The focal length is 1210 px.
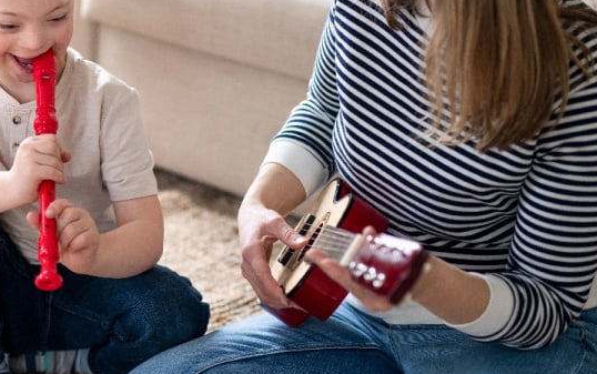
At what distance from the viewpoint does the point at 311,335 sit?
1.35 metres

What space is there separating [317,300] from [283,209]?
13cm

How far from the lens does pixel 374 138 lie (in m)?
1.30

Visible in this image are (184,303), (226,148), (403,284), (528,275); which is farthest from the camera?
(226,148)

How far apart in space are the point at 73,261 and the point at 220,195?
2.88 feet

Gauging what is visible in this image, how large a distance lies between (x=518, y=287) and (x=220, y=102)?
0.96 meters

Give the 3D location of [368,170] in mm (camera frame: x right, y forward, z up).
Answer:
(75, 1310, 18)

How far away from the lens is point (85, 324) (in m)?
1.47

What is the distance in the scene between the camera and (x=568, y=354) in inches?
48.6

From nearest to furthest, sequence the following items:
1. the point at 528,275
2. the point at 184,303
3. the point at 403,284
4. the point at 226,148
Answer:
the point at 403,284 < the point at 528,275 < the point at 184,303 < the point at 226,148

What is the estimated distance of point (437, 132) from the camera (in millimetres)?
1235

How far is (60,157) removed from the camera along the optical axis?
127 cm

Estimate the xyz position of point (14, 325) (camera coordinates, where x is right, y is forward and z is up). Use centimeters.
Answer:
(-35, 146, -17)

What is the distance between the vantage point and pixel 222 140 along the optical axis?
2.07 meters

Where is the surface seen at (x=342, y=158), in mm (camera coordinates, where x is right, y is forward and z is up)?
(48, 1352, 32)

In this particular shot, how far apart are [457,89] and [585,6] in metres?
0.15

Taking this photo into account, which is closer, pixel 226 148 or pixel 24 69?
pixel 24 69

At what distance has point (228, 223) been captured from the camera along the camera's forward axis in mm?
2025

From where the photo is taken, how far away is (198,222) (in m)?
2.02

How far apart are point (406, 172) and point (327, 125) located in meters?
0.18

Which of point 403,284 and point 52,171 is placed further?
point 52,171

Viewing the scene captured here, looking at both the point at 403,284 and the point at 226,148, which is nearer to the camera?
the point at 403,284

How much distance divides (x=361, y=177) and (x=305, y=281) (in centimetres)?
14
